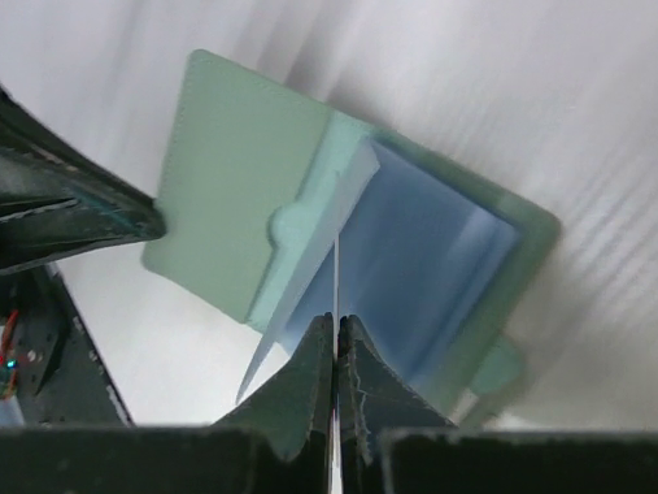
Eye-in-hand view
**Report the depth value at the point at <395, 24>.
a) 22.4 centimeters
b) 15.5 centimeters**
a) 22.4 centimeters

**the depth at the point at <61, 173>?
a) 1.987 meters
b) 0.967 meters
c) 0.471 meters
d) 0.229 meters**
d) 0.229 meters

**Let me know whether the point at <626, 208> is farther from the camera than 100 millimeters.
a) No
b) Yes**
b) Yes

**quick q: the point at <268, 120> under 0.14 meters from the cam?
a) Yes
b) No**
b) No

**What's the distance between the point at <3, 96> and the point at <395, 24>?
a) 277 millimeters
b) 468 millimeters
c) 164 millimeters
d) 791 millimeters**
c) 164 millimeters

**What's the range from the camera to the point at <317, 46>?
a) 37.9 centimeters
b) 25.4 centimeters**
b) 25.4 centimeters

